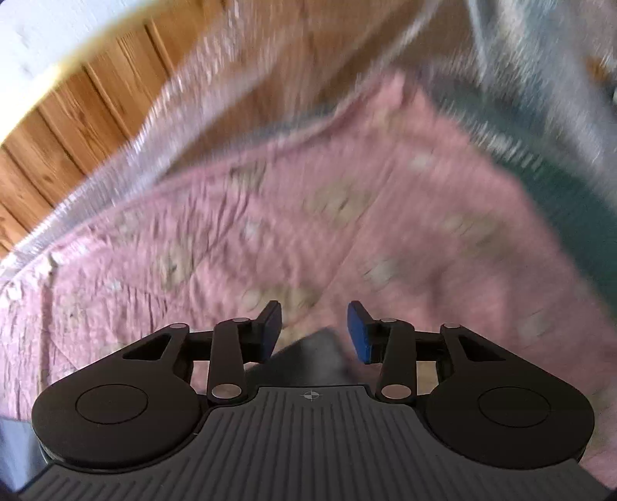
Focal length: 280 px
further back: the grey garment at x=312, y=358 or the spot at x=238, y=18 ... The spot at x=238, y=18.
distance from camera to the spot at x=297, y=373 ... 18.3 cm.
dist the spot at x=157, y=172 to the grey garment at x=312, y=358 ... 29.7 cm.
